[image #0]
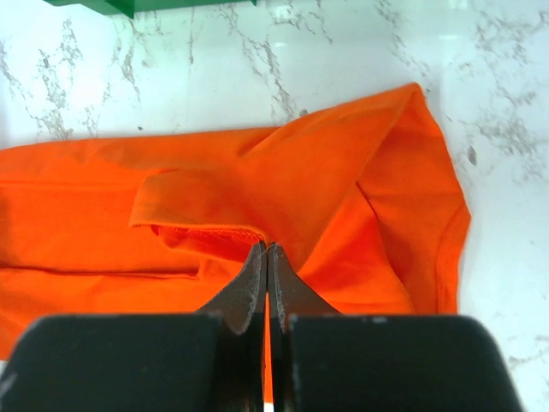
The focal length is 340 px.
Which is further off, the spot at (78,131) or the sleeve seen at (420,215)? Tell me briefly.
The spot at (78,131) sits farther back.
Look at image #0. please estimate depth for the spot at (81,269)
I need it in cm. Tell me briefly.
Maybe 36.3 cm.
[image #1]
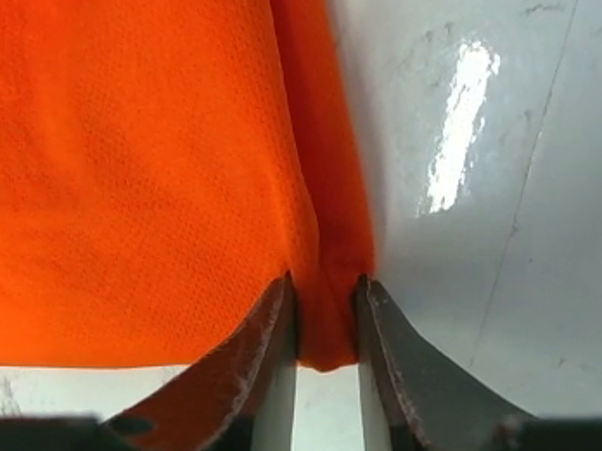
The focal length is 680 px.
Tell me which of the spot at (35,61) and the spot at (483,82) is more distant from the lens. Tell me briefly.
The spot at (35,61), I'd say.
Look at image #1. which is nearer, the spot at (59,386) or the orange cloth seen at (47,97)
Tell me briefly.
It looks like the orange cloth seen at (47,97) is nearer.
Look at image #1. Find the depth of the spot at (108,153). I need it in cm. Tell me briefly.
Around 17.2 cm.
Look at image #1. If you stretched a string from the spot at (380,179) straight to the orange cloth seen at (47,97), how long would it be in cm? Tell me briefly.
It's about 9.1 cm.
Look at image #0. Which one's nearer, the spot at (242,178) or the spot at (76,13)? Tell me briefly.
the spot at (242,178)
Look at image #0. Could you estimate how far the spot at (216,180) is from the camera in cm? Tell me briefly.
Looks like 26.8 cm.
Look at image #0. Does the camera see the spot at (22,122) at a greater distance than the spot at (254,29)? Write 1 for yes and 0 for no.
1
